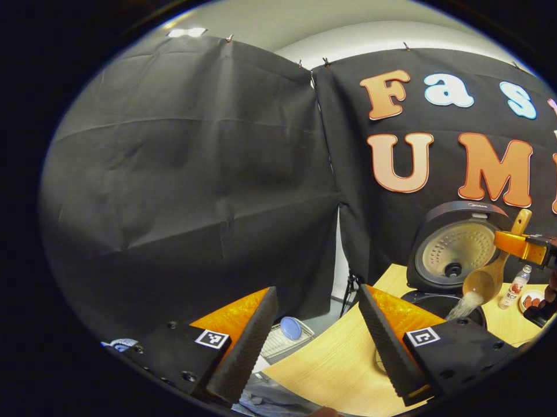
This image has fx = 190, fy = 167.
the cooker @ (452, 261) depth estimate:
25.5 cm.
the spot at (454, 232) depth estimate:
23.0 cm.
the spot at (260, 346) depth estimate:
9.0 cm.
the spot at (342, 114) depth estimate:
96.8 cm.
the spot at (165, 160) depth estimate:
44.8 cm.
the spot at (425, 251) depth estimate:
28.9 cm.
